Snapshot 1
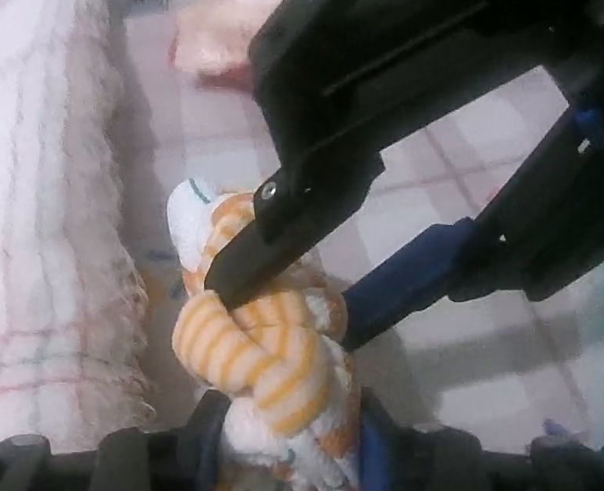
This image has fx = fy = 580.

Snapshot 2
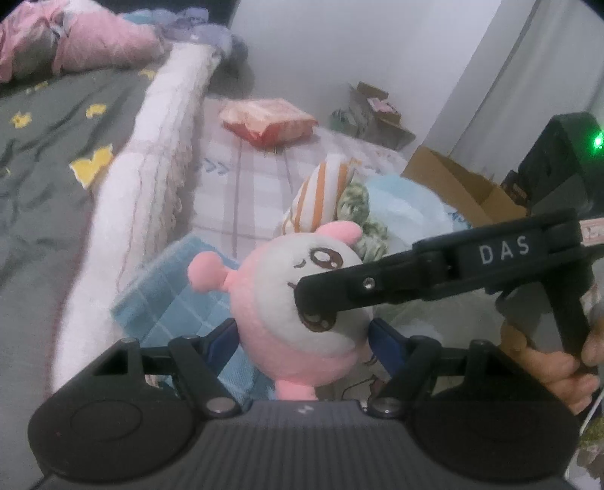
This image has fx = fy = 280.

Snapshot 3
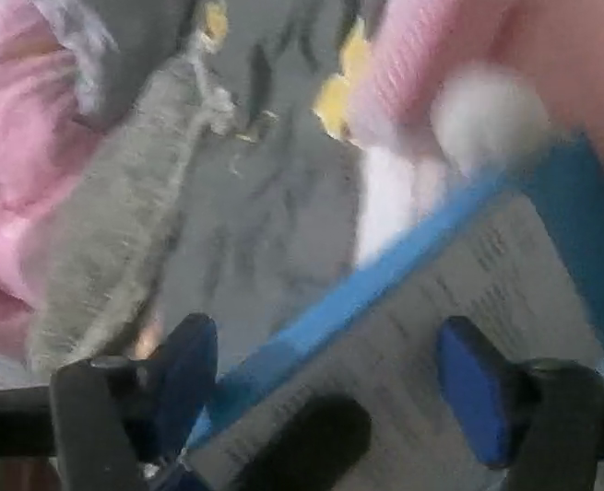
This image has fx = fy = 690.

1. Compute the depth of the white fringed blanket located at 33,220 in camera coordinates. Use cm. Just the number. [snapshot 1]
20.8
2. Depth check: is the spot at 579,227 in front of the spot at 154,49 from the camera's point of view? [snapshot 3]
Yes.
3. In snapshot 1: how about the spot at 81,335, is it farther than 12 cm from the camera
Yes.
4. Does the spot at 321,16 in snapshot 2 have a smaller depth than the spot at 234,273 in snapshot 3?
No.
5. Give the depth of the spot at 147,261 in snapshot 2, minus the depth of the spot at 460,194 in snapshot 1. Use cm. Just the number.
-9.8
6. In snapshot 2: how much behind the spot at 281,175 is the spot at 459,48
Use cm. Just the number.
78.6
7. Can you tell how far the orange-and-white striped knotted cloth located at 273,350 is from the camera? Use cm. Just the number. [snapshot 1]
12.8
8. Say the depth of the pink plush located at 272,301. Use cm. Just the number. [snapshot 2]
12.1
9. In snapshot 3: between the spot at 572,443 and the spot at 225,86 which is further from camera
spot at 225,86
